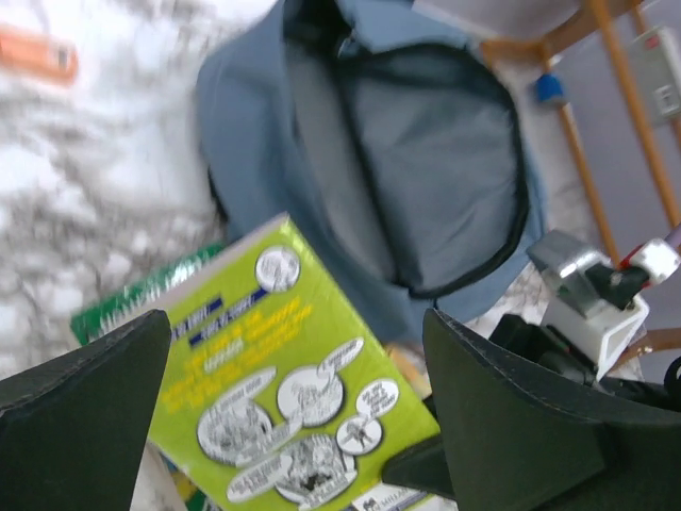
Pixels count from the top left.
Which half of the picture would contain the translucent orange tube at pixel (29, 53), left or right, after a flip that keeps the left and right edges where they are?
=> left
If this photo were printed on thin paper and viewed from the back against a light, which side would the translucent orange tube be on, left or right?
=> right
